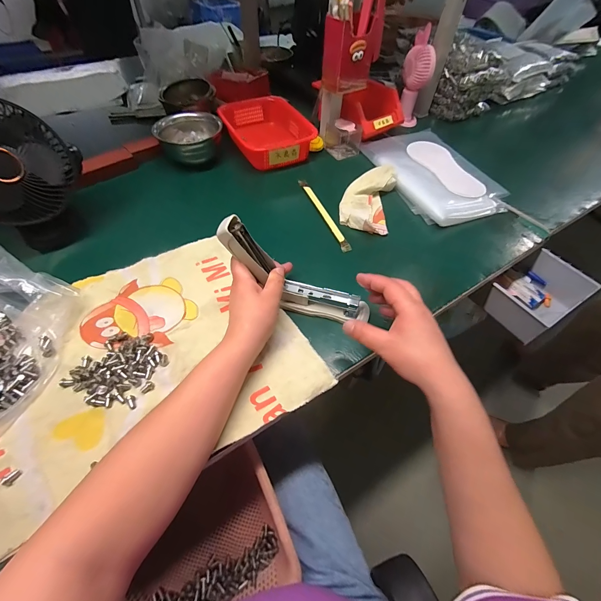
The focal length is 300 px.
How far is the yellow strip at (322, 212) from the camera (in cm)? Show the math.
Edge pixels: (302, 181), (348, 251)
True span ~ 14.7 cm
Span in pixels = sqrt((348 - 302)**2 + (251 - 181)**2) = 84 px
Depth = focal length * true span / span in pixels = 300 * 14.7 / 84 = 52.5 cm
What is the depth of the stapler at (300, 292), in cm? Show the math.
Edge pixels: (219, 224), (366, 322)
True span ~ 21.9 cm
Span in pixels = sqrt((366 - 219)**2 + (322 - 224)**2) = 177 px
Depth = focal length * true span / span in pixels = 300 * 21.9 / 177 = 37.1 cm
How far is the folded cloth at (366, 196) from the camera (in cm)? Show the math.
Edge pixels: (382, 165), (381, 236)
True span ~ 12.7 cm
Span in pixels = sqrt((382 - 381)**2 + (236 - 165)**2) = 71 px
Depth = focal length * true span / span in pixels = 300 * 12.7 / 71 = 53.7 cm
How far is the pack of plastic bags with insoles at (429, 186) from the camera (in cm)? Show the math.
Edge pixels: (361, 145), (506, 210)
True span ~ 31.1 cm
Span in pixels = sqrt((506 - 361)**2 + (210 - 145)**2) = 159 px
Depth = focal length * true span / span in pixels = 300 * 31.1 / 159 = 58.7 cm
